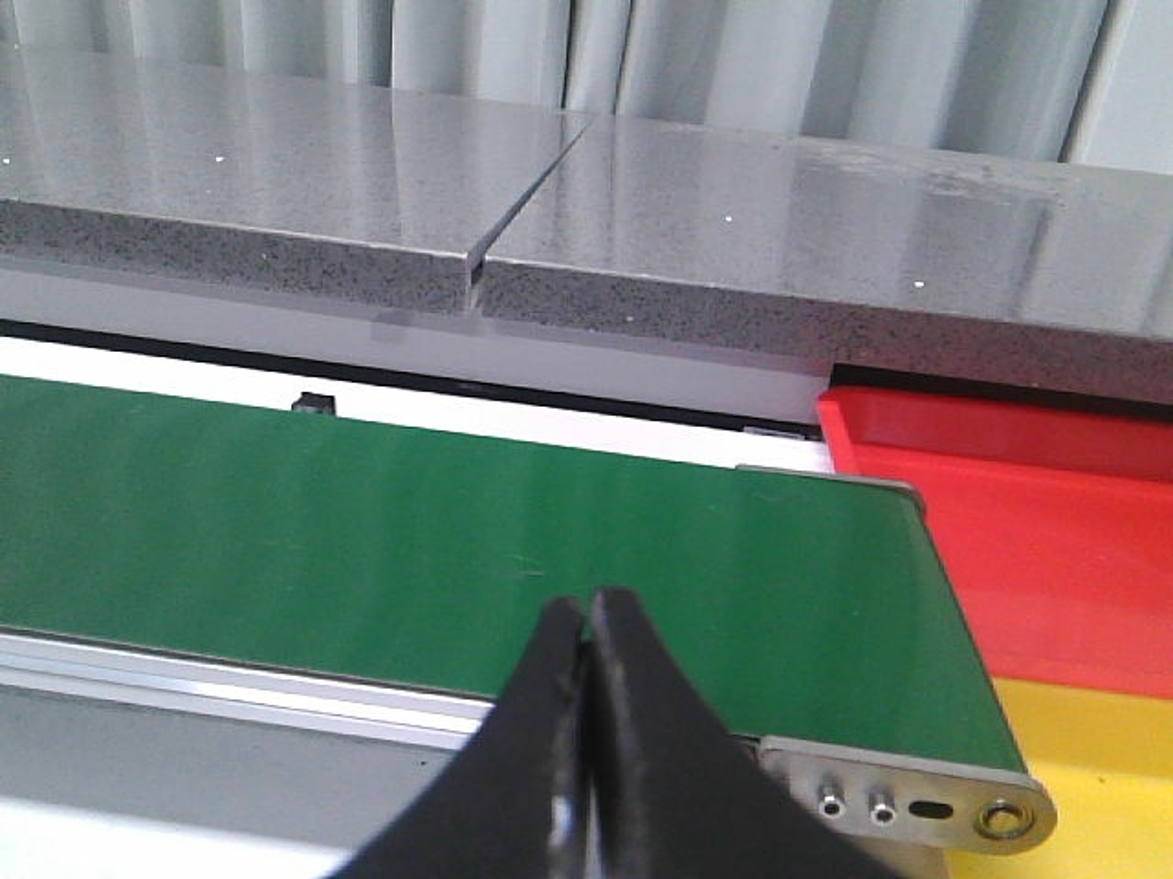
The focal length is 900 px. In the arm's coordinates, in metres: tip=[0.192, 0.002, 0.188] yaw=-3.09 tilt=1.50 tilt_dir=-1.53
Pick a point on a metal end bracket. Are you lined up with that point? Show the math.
Metal end bracket: pixel (917, 804)
Where the gripper would land if it went straight down: below the picture
Offset right in the picture ~ 0.097 m
Offset up in the picture ~ 0.089 m
Picture right, in the arm's axes = (cos(yaw), sin(yaw)) = (cos(-3.09), sin(-3.09)) = (-0.999, -0.052)
Picture up, in the arm's axes = (-sin(yaw), cos(yaw)) = (0.052, -0.999)
Move = offset right * picture right + offset up * picture up = 0.097 * (-0.999, -0.052) + 0.089 * (0.052, -0.999) = (-0.092, -0.094) m
Target = tip + move = (0.192, 0.002) + (-0.092, -0.094) = (0.100, -0.092) m
Distance to move = sqrt((-0.092)**2 + (-0.094)**2) = 0.132 m
Lined up (within 0.02 m)? 0.132 >= 0.02, so no
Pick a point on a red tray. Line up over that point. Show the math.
Red tray: pixel (1029, 531)
Where the gripper would land if it went straight down: below the picture
Offset right in the picture ~ 0.248 m
Offset up in the picture ~ 0.327 m
Picture right, in the arm's axes = (cos(yaw), sin(yaw)) = (cos(-3.09), sin(-3.09)) = (-0.999, -0.052)
Picture up, in the arm's axes = (-sin(yaw), cos(yaw)) = (0.052, -0.999)
Move = offset right * picture right + offset up * picture up = 0.248 * (-0.999, -0.052) + 0.327 * (0.052, -0.999) = (-0.231, -0.340) m
Target = tip + move = (0.192, 0.002) + (-0.231, -0.340) = (-0.039, -0.338) m
Distance to move = sqrt((-0.231)**2 + (-0.340)**2) = 0.411 m
Lined up before moving (within 0.02 m)? 0.411 >= 0.02, so no
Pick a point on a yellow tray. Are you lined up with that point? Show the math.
Yellow tray: pixel (1102, 788)
Where the gripper would land if it went straight down: below the picture
Offset right in the picture ~ 0.198 m
Offset up in the picture ~ 0.153 m
Picture right, in the arm's axes = (cos(yaw), sin(yaw)) = (cos(-3.09), sin(-3.09)) = (-0.999, -0.052)
Picture up, in the arm's axes = (-sin(yaw), cos(yaw)) = (0.052, -0.999)
Move = offset right * picture right + offset up * picture up = 0.198 * (-0.999, -0.052) + 0.153 * (0.052, -0.999) = (-0.190, -0.163) m
Target = tip + move = (0.192, 0.002) + (-0.190, -0.163) = (0.002, -0.161) m
Distance to move = sqrt((-0.190)**2 + (-0.163)**2) = 0.250 m
Lined up (within 0.02 m)? 0.250 >= 0.02, so no
